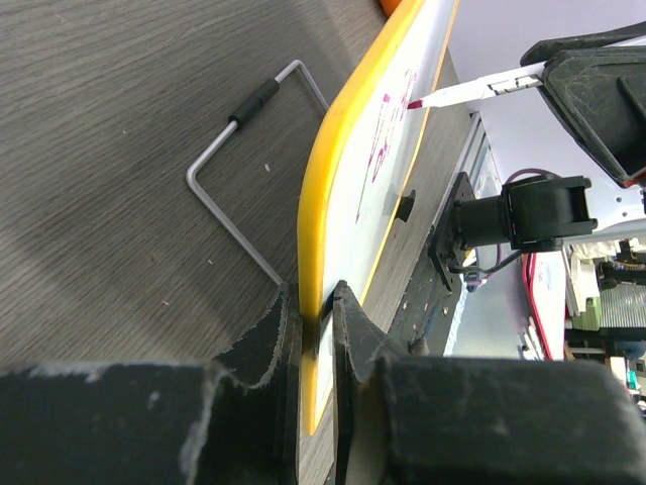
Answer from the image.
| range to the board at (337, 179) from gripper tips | 7.1 cm |
